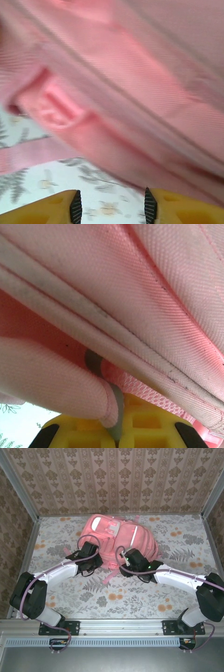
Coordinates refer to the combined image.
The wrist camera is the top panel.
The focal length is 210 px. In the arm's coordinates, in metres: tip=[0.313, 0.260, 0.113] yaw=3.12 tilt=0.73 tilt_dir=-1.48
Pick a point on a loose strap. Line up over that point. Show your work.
Loose strap: at (28, 154)
Spot straight below the gripper: (123, 189)
Error right in the picture ≈ -0.092 m
Error up in the picture ≈ 0.034 m
Picture right, in the arm's axes = (cos(yaw), sin(yaw)) = (cos(3.12), sin(3.12)) = (-1.000, 0.022)
Picture up, in the arm's axes = (-sin(yaw), cos(yaw)) = (-0.022, -1.000)
Move = error right × picture right + error up × picture up = -0.092 × (-1.000, 0.022) + 0.034 × (-0.022, -1.000) = (0.091, -0.036) m
Target = tip + move = (0.313, 0.260) + (0.091, -0.036) = (0.404, 0.224) m
Distance to move = √(0.091² + (-0.036)²) = 0.098 m
Already lined up (within 0.02 m)? 0.098 ≥ 0.02, so no
